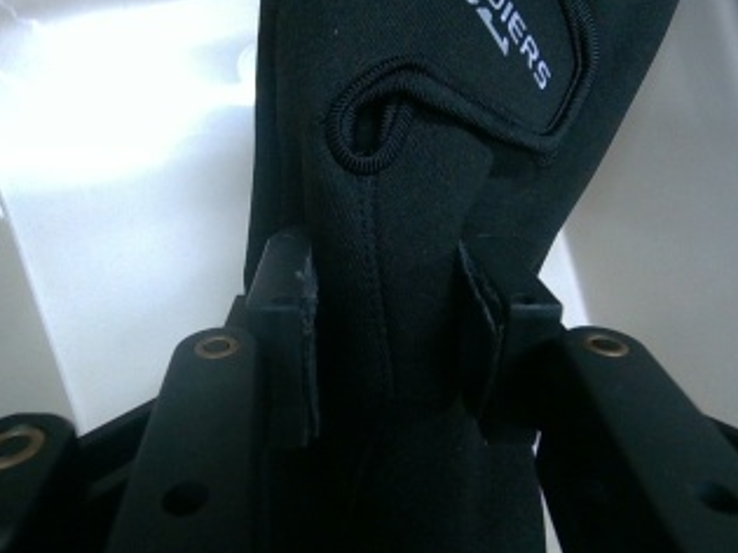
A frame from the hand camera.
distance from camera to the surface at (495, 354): 3 inches
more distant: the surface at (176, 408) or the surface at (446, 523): the surface at (446, 523)
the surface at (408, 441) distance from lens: 4 inches
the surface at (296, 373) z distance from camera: 3 inches
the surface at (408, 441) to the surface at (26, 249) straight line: 5 inches
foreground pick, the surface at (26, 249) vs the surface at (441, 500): the surface at (441, 500)
